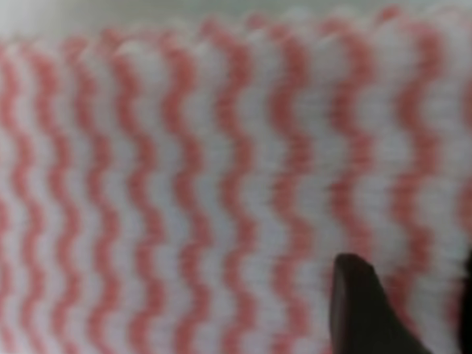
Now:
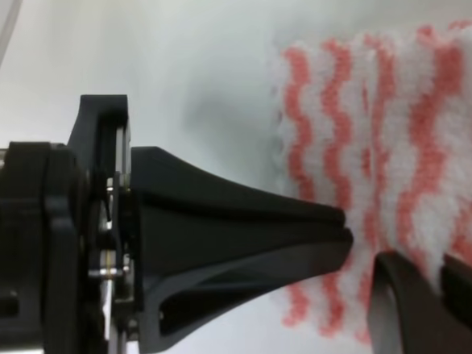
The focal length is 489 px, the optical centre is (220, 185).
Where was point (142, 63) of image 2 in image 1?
out of view
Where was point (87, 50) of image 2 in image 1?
out of view
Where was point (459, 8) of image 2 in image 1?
out of view
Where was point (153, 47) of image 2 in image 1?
out of view
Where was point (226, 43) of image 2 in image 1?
out of view
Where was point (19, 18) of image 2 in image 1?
out of view
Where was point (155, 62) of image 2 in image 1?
out of view
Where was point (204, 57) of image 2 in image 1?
out of view
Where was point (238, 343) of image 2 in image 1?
out of view
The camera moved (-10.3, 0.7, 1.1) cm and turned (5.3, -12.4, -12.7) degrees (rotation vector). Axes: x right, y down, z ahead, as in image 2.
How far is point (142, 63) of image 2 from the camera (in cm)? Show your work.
In image 1: out of view, so can't triangulate
Estimated depth ~ 23.4 cm
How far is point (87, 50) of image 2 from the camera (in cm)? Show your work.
In image 1: out of view, so can't triangulate
Estimated depth ~ 25.4 cm
